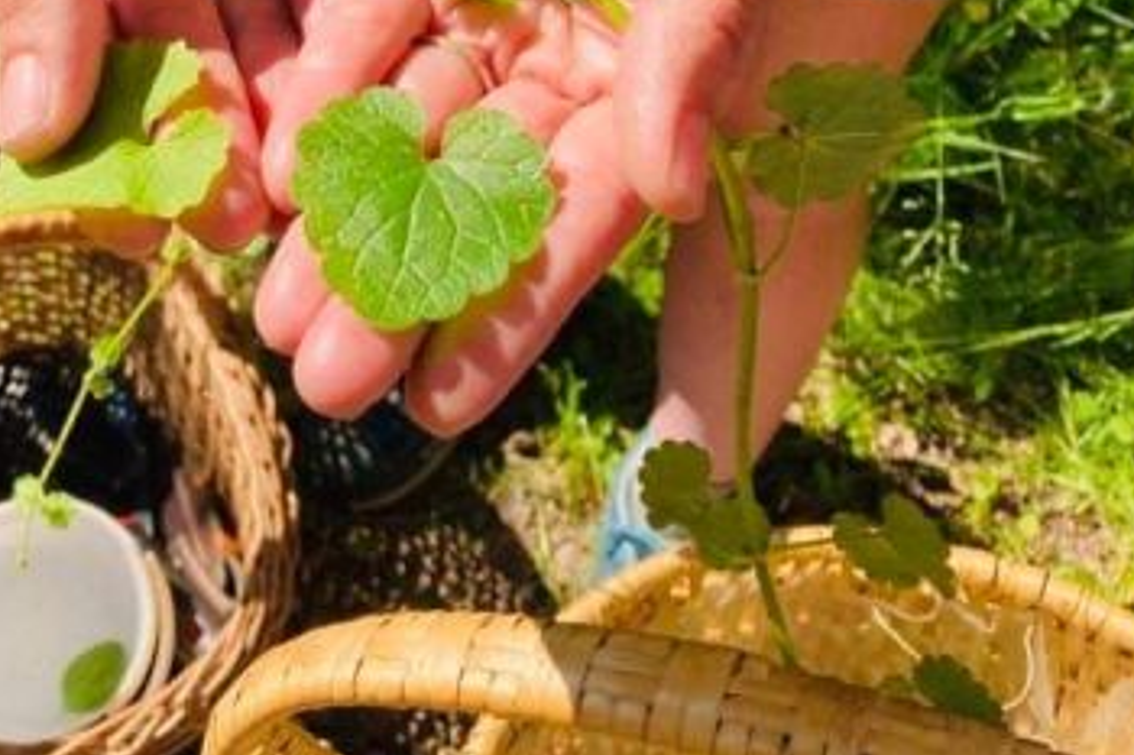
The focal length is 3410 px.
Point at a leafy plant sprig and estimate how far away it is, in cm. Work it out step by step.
Position in the image: (124, 179)
Edge pixels: (72, 704), (163, 43)
Apparent span = √((163 − 72)² + (704 − 43)²) = 667 px
Real span ≈ 14.7 cm
Depth = focal length × real span ÷ apparent span = 3410 × 14.7 ÷ 667 = 75.2 cm
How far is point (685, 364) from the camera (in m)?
1.047
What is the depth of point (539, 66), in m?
0.771
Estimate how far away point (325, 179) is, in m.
0.718
